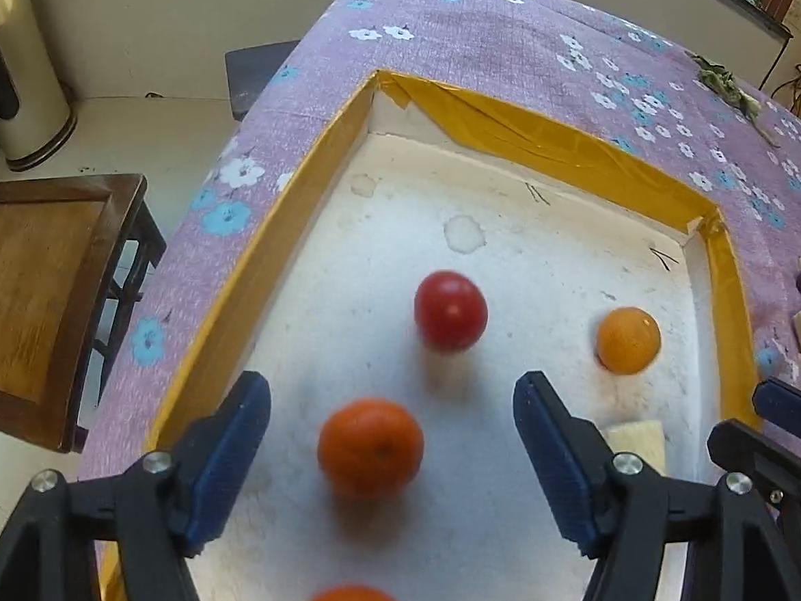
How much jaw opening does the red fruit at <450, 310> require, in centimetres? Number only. 2.9
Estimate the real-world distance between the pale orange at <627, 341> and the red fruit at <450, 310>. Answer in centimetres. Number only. 8.3
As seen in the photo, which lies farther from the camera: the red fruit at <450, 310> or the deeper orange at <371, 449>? red fruit
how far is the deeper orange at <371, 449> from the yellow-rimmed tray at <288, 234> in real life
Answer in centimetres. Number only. 9.0
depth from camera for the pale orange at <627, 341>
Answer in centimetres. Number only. 16.0
